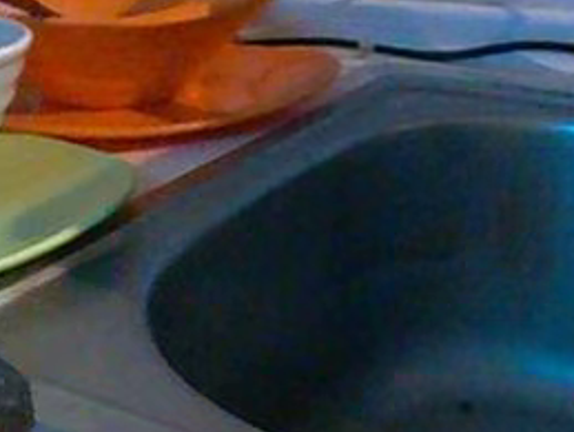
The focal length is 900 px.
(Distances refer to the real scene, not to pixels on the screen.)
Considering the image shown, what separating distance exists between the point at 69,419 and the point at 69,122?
0.277 m

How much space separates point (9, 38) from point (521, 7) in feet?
1.183

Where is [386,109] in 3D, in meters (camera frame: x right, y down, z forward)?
(0.056, -0.060, 0.519)

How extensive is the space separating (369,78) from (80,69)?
18.5cm

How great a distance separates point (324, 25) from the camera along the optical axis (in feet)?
2.136

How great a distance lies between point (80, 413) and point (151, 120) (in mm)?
273

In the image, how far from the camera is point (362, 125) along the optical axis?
0.496 m

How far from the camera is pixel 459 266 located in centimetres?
52.6

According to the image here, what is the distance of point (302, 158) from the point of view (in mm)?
445

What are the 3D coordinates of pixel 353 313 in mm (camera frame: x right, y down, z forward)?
(36, 54, 486)

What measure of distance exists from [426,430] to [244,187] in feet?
0.647

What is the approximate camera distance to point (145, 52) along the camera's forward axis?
470 mm

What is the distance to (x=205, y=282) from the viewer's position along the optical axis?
1.171ft

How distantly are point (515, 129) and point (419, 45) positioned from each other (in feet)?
0.442

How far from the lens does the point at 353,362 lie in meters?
0.493

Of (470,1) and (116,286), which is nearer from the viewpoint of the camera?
(116,286)

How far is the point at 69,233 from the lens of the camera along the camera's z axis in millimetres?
302

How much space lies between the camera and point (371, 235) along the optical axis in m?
0.487

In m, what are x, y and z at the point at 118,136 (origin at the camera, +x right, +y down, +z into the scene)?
(-0.084, -0.039, 0.446)
